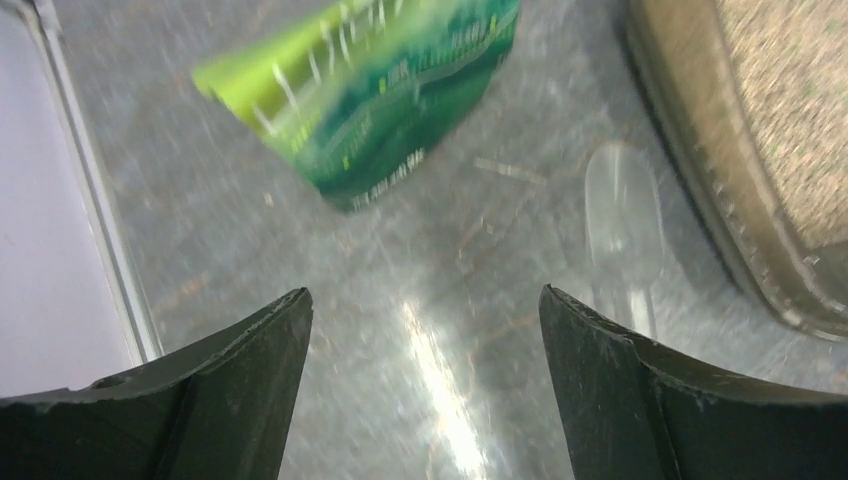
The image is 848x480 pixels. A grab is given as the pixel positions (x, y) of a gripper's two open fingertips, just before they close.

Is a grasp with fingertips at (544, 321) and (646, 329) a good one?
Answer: No

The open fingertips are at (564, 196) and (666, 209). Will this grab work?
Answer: Yes

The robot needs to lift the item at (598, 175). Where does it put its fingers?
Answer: [[569, 227], [665, 237]]

